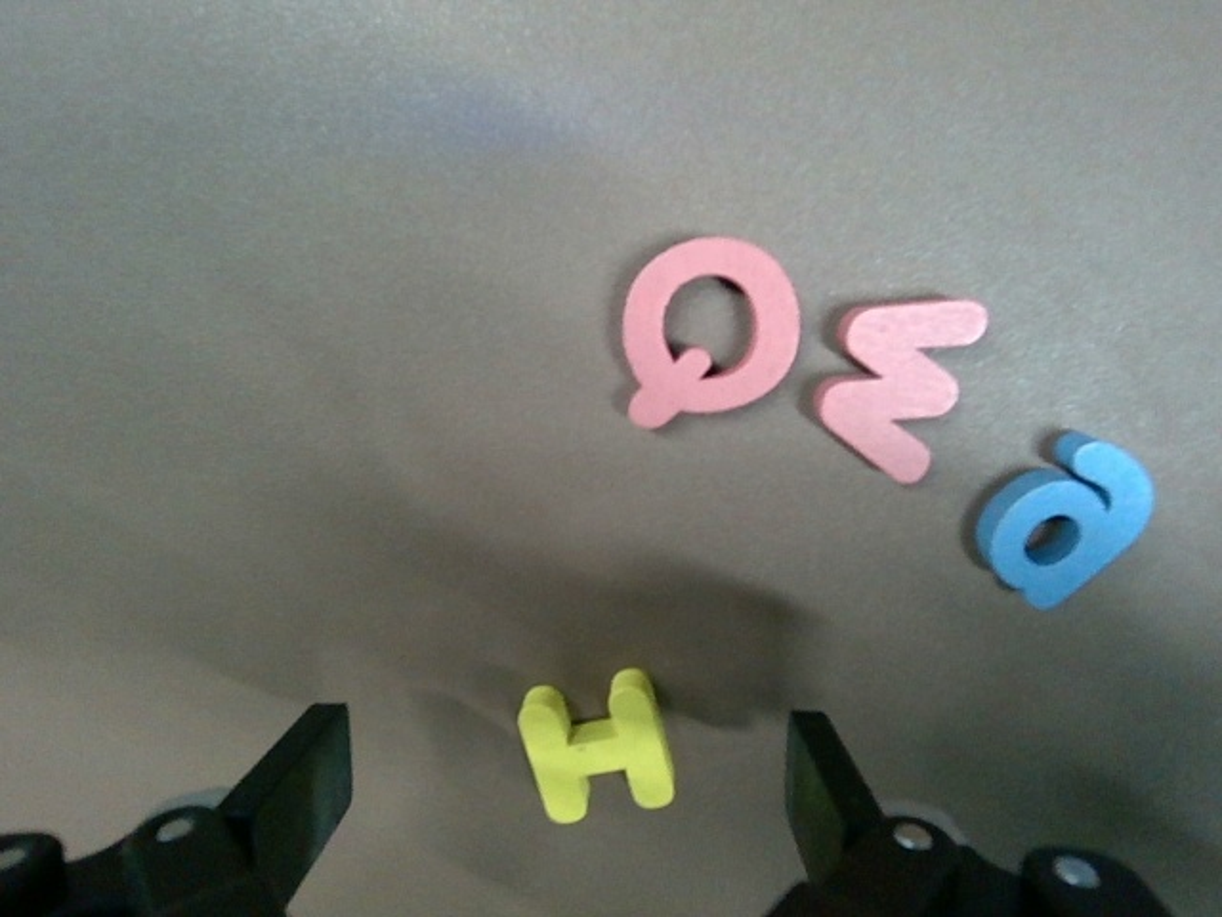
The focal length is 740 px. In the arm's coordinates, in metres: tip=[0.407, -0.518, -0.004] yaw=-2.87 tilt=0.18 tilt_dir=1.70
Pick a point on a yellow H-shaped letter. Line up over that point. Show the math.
Yellow H-shaped letter: pixel (566, 753)
Where the gripper would land: (570, 746)
Offset right in the image ≈ -0.001 m
Offset up in the image ≈ 0.000 m
Image right, in the arm's axes = (cos(yaw), sin(yaw)) = (cos(-2.87), sin(-2.87)) = (-0.963, -0.268)
Image up, in the arm's axes = (-sin(yaw), cos(yaw)) = (0.268, -0.963)
Move = offset right × image right + offset up × image up = -0.001 × (-0.963, -0.268) + 0.000 × (0.268, -0.963) = (0.001, 0.000) m
Target = tip + move = (0.407, -0.518) + (0.001, 0.000) = (0.408, -0.518) m
Distance to move = √(0.001² + 0.000²) = 0.001 m
Lined up already (within 0.02 m)? 0.001 < 0.02, so yes
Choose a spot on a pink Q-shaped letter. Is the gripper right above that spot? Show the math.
Pink Q-shaped letter: pixel (676, 386)
Where the gripper would land: (570, 746)
Offset right in the image ≈ 0.023 m
Offset up in the image ≈ 0.081 m
Image right, in the arm's axes = (cos(yaw), sin(yaw)) = (cos(-2.87), sin(-2.87)) = (-0.963, -0.268)
Image up, in the arm's axes = (-sin(yaw), cos(yaw)) = (0.268, -0.963)
Move = offset right × image right + offset up × image up = 0.023 × (-0.963, -0.268) + 0.081 × (0.268, -0.963) = (0.000, -0.084) m
Target = tip + move = (0.407, -0.518) + (0.000, -0.084) = (0.407, -0.602) m
Distance to move = √(0.000² + (-0.084)²) = 0.084 m
Lined up (within 0.02 m)? 0.084 ≥ 0.02, so no
